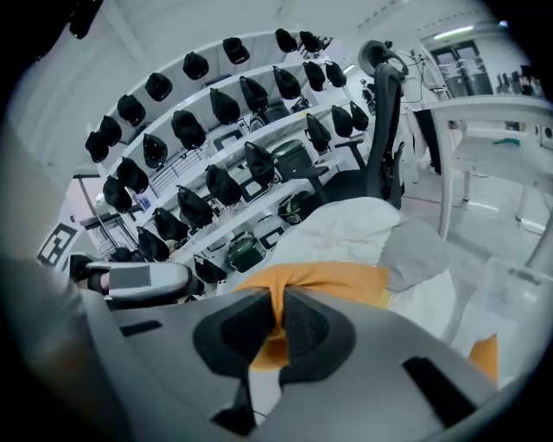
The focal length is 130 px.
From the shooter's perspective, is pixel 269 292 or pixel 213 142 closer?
pixel 269 292

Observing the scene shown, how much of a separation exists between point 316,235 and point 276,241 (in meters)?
0.54

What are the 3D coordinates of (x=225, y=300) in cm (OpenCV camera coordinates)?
(-3.6, 5.3, 7.5)

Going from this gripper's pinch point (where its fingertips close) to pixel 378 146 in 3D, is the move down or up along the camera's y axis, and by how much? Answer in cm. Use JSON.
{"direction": "up", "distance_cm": 32.9}

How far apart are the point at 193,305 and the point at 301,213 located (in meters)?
1.16

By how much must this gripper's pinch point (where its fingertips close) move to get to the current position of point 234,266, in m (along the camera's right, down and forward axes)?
(-0.382, 0.342, 0.957)

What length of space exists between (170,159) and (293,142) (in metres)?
1.15

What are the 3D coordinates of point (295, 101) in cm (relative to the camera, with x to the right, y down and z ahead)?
(20.0, -146.1, 125.5)

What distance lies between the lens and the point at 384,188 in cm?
55.5

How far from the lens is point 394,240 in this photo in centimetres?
42.4

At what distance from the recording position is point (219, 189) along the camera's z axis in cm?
64.7

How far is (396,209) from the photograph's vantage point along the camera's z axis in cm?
45.0

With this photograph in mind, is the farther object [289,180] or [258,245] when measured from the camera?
[258,245]

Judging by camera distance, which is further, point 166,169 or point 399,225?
point 166,169

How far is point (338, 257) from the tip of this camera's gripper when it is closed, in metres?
0.63

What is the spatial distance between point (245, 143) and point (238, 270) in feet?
3.28

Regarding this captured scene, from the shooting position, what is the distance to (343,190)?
815 millimetres

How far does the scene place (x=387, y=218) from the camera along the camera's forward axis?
0.45 metres

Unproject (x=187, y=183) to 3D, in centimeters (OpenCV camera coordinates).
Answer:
(-52.3, -21.4, 64.1)

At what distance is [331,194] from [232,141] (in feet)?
2.74

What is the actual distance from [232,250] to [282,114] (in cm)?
118.7

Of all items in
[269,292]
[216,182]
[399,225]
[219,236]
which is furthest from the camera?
[219,236]

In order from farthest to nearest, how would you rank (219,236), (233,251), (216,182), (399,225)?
(233,251)
(219,236)
(216,182)
(399,225)

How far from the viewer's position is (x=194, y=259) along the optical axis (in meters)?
0.74

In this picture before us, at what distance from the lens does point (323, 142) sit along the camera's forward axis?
761mm

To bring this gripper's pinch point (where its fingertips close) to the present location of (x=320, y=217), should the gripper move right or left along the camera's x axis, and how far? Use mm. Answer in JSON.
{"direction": "right", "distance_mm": 224}

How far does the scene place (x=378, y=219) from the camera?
1.544 ft
